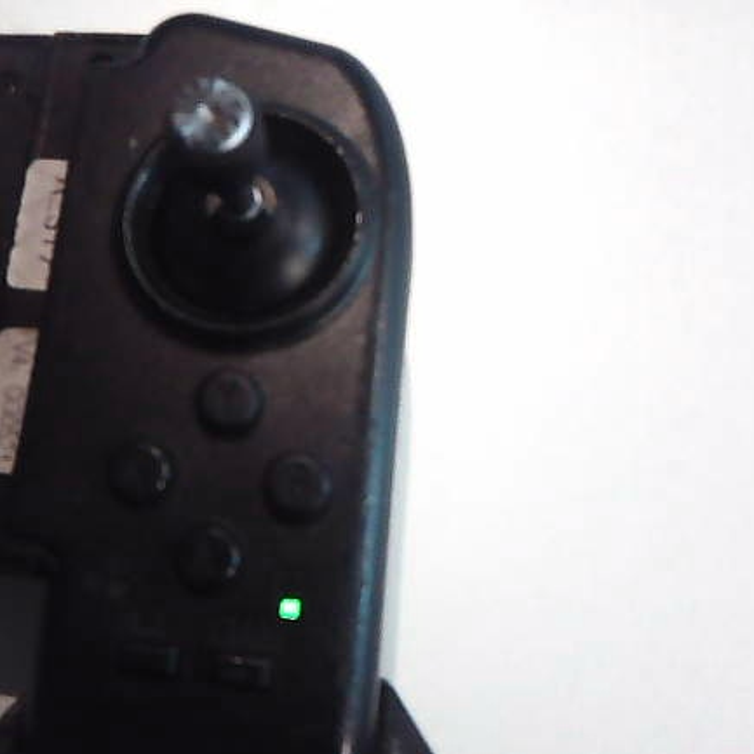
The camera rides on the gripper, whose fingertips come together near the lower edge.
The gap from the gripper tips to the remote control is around 5.7 cm.
